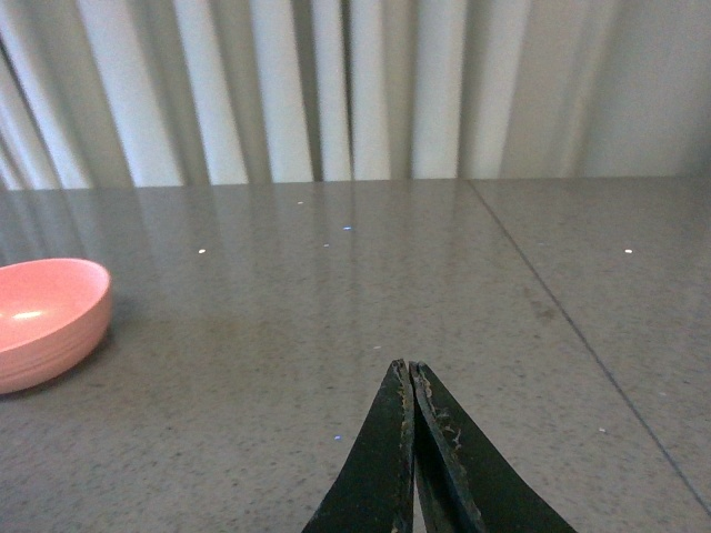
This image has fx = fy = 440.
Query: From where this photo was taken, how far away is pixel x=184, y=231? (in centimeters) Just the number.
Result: 57.1
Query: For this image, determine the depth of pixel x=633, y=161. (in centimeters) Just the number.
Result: 73.7
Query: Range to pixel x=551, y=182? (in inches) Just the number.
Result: 27.8
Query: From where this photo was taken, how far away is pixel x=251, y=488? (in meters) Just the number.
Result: 0.255
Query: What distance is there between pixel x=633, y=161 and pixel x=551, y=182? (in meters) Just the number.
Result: 0.162
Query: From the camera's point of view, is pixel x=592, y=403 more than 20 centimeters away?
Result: yes
